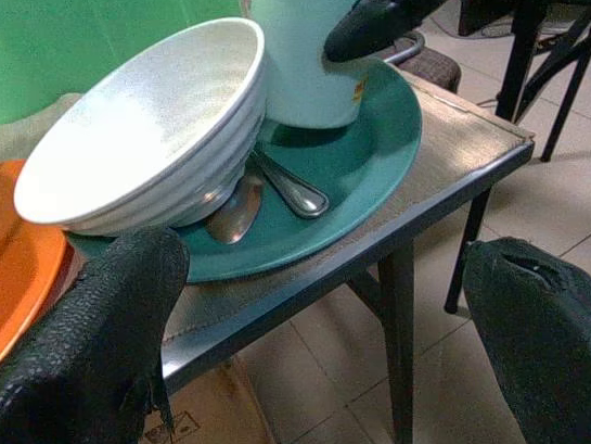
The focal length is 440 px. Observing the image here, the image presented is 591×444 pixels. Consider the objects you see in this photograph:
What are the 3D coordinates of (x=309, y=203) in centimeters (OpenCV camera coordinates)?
(0.7, -1.0, 24.7)

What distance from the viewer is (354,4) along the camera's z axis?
0.222 m

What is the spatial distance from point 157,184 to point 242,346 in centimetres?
9.5

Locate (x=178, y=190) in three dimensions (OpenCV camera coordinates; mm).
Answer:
(-52, -14, 194)

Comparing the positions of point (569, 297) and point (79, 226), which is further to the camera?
point (79, 226)

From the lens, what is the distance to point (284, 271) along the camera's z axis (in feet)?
0.759

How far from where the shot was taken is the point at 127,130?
0.280 m

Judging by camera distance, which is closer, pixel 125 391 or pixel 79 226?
pixel 125 391

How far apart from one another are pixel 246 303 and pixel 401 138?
127mm

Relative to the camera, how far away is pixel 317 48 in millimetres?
239

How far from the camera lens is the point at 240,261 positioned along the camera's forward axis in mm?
215

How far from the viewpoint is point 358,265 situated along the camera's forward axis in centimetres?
24.0

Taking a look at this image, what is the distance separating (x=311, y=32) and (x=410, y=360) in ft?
1.462

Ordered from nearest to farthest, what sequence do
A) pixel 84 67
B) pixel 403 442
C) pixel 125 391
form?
pixel 125 391
pixel 84 67
pixel 403 442

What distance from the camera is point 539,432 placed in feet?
0.245

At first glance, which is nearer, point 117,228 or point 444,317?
point 117,228

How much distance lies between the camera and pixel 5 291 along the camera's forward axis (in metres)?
0.248

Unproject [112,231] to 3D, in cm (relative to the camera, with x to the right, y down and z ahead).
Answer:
(-8.7, 0.5, 20.8)

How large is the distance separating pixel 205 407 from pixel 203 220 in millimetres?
306

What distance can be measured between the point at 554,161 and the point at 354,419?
2.496 ft

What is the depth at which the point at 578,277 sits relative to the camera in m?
0.075

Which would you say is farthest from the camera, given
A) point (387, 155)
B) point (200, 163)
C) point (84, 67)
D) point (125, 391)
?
point (84, 67)

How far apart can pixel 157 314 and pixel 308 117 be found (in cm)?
19.6
